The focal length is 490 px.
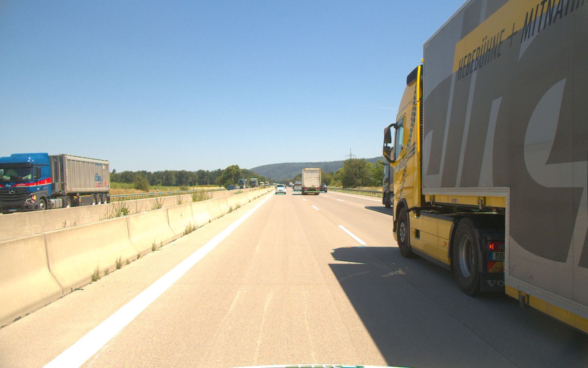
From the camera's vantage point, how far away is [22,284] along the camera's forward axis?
5.95 meters

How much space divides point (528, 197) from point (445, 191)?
2684mm

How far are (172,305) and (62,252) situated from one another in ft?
6.91

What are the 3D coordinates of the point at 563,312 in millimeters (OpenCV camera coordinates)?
(2533, 1199, 4739)

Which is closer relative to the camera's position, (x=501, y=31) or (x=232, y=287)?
(x=501, y=31)

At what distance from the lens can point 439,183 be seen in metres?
8.45

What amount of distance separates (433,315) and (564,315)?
153 cm

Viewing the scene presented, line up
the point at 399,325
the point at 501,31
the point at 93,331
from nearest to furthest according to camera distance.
the point at 93,331 → the point at 399,325 → the point at 501,31

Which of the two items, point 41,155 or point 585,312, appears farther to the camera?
point 41,155

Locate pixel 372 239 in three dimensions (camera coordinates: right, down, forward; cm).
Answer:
(208, 157, 1403)

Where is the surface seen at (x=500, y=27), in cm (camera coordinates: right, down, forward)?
(248, -179, 607)

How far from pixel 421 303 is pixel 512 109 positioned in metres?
2.58

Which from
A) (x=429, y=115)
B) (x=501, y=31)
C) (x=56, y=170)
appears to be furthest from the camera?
(x=56, y=170)

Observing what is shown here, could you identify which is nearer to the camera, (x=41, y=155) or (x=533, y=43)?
(x=533, y=43)

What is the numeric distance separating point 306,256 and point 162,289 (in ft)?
13.2

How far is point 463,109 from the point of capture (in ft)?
23.8

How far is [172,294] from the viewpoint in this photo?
6790mm

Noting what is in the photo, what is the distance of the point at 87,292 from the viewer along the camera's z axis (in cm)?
689

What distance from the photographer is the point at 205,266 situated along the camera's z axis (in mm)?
9181

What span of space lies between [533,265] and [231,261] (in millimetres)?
5927

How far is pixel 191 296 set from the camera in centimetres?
673

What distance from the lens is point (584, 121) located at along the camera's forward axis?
440cm

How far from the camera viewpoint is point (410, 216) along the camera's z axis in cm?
1027
